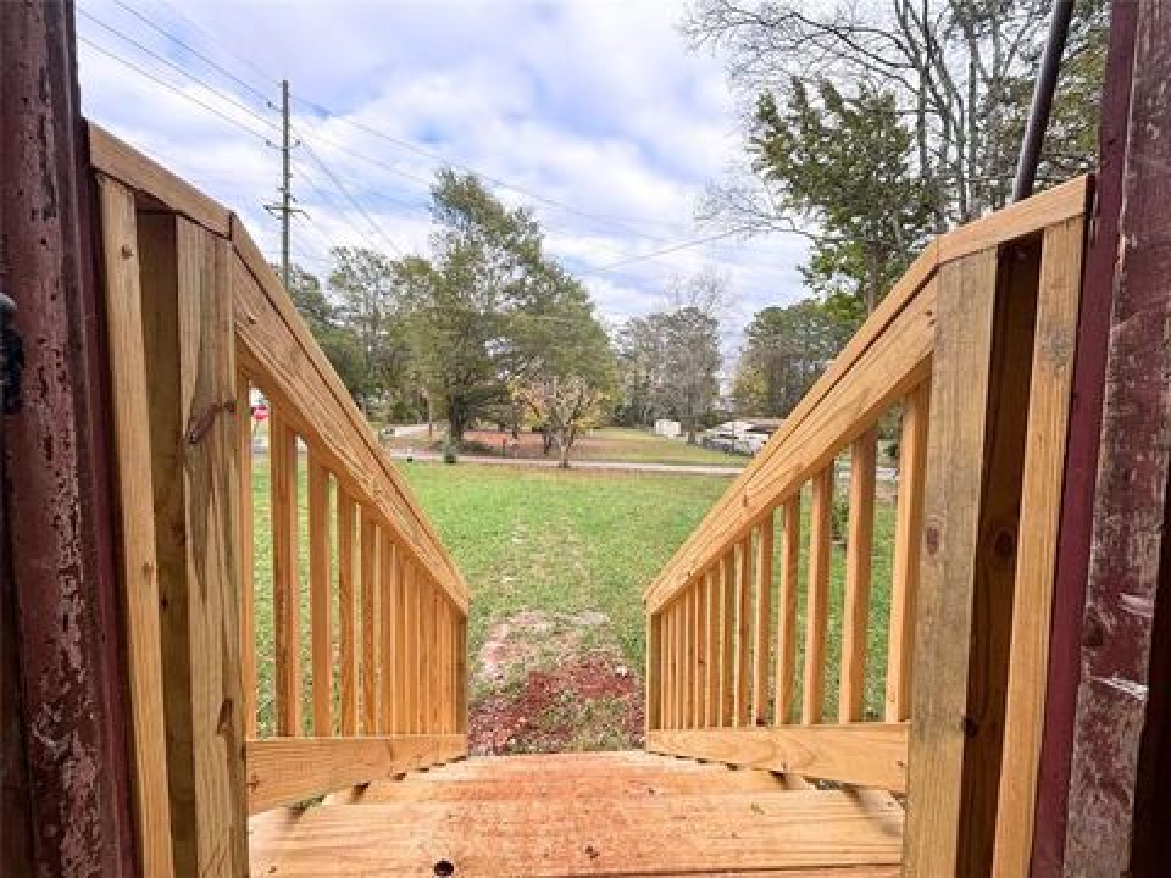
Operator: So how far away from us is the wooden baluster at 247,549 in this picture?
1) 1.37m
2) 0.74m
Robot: 1
